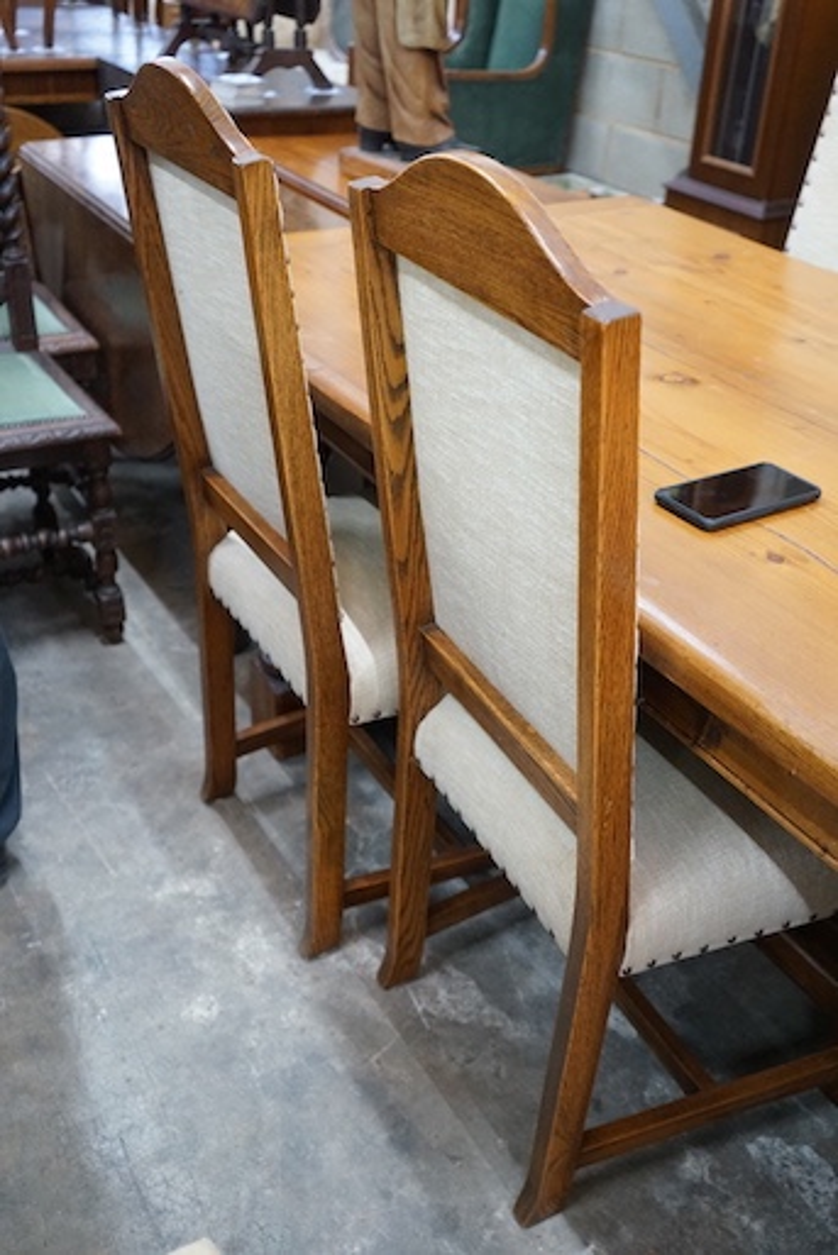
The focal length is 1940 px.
How far does the camera sit from the black smartphone near x=736, y=496?
[A] 90 cm
[B] 170 cm
[B]
What's the overall length of the black smartphone near x=736, y=496?
[A] 28 cm
[B] 14 cm
[B]
